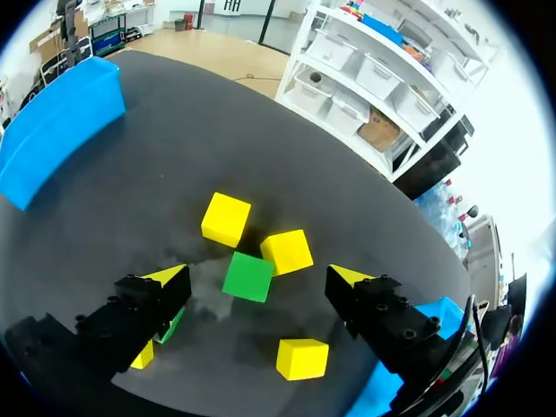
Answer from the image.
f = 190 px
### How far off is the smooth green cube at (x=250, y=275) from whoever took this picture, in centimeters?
11.9 cm.

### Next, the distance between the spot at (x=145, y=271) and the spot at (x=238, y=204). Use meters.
0.095 m.

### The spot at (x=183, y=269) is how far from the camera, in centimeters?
9.1 cm.

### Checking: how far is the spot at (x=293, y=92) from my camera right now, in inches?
49.6 in.

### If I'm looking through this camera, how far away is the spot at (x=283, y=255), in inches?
5.2 in.

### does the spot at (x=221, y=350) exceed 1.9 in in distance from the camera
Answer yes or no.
Yes.

